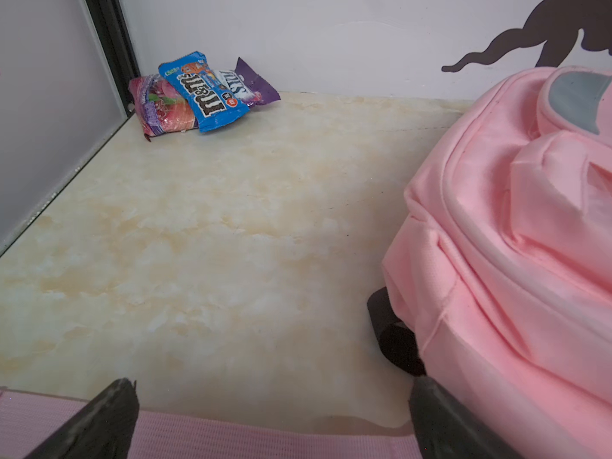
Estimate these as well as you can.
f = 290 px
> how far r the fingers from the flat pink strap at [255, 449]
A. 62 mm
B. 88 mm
A
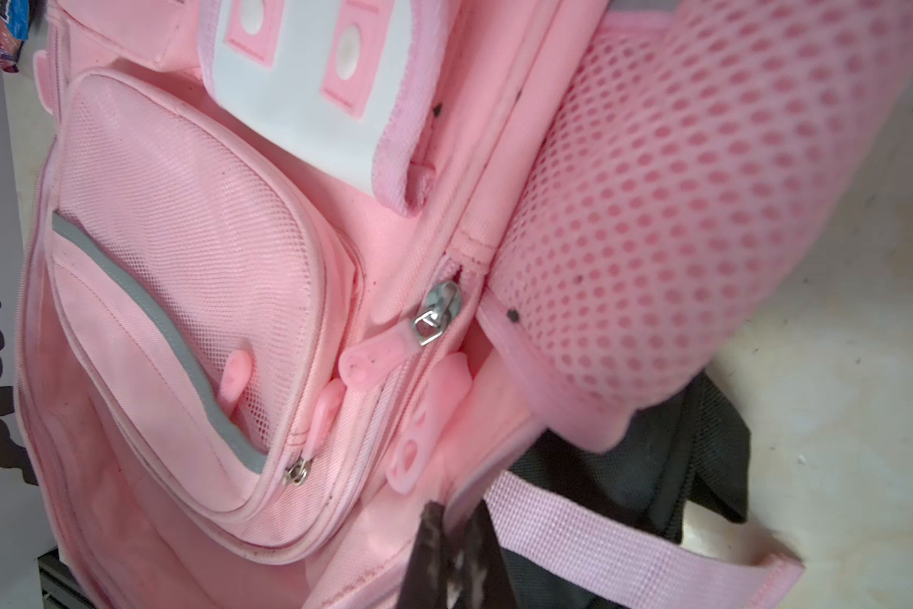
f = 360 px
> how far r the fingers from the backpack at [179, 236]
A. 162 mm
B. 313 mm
A
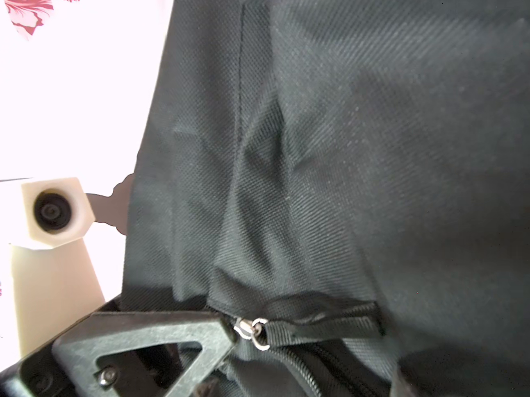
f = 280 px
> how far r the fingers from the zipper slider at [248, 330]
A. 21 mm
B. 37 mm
B
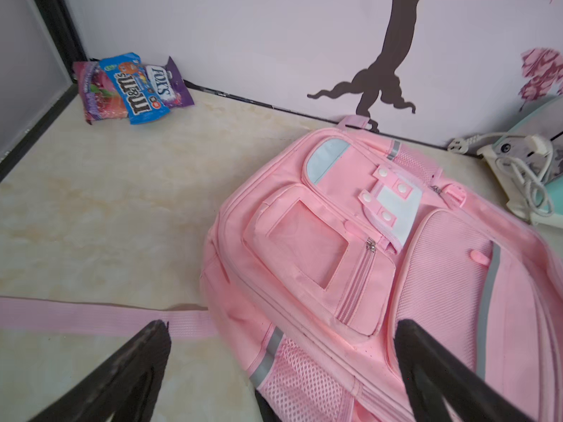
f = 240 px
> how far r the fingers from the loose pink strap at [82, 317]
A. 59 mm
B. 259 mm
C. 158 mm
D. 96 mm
B
